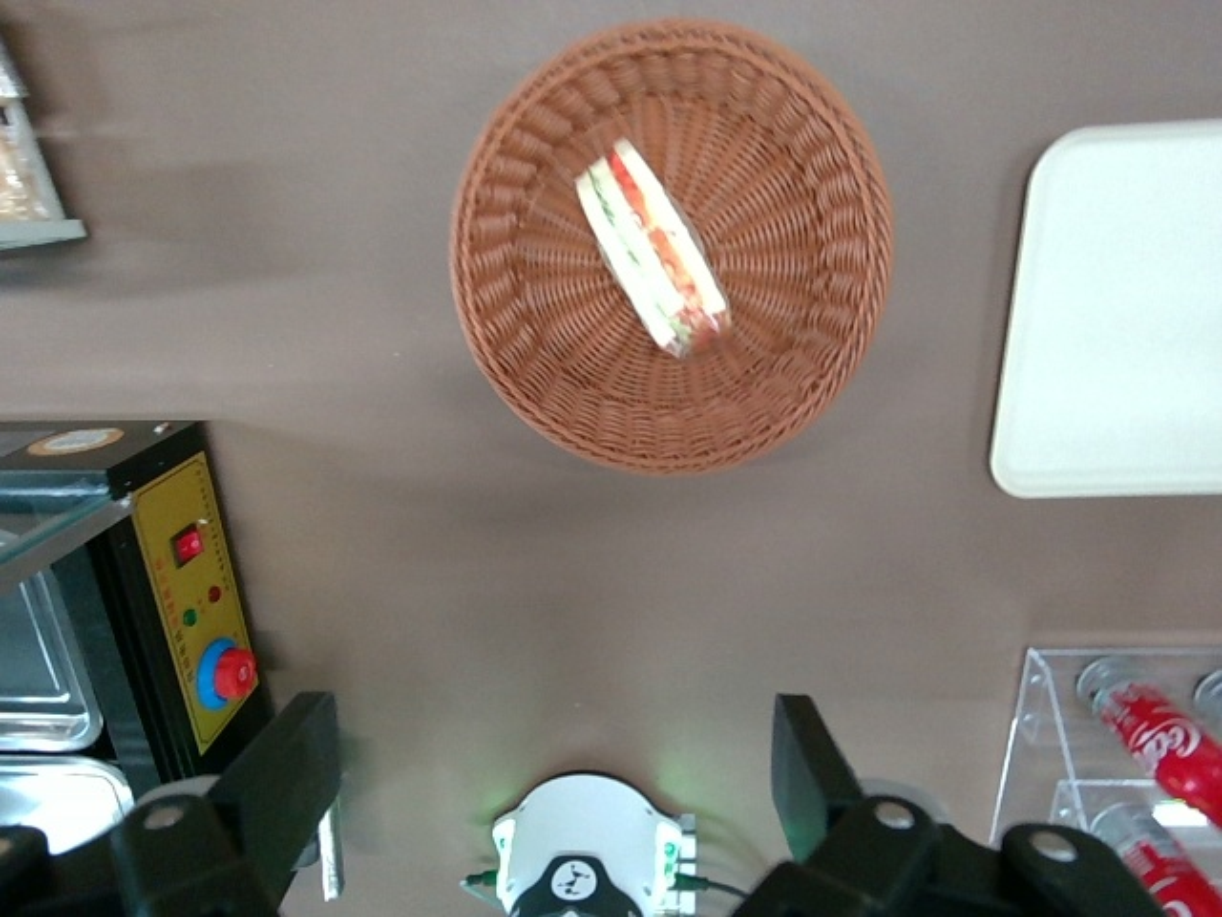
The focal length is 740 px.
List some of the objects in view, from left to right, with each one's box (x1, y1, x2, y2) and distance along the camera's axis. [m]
- black and yellow machine: [0, 422, 273, 797]; 0.543 m
- brown wicker basket: [451, 19, 892, 474]; 0.514 m
- white tray: [991, 120, 1222, 497]; 0.559 m
- clear acrylic bin: [991, 648, 1222, 885]; 0.687 m
- red soda bottle: [1077, 657, 1222, 825]; 0.534 m
- red soda bottle: [1090, 804, 1222, 917]; 0.610 m

